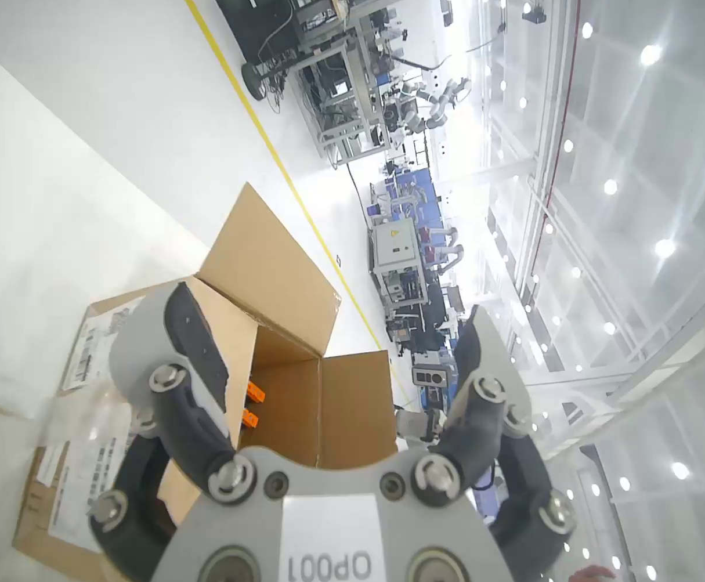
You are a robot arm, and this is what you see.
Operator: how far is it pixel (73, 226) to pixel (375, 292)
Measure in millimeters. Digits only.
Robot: 4961
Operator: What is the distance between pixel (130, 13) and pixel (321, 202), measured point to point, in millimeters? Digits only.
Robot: 2206
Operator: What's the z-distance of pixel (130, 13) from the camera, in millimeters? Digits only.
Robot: 1044
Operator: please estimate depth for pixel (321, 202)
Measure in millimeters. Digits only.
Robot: 3149
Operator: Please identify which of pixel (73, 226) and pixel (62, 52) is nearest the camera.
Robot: pixel (73, 226)
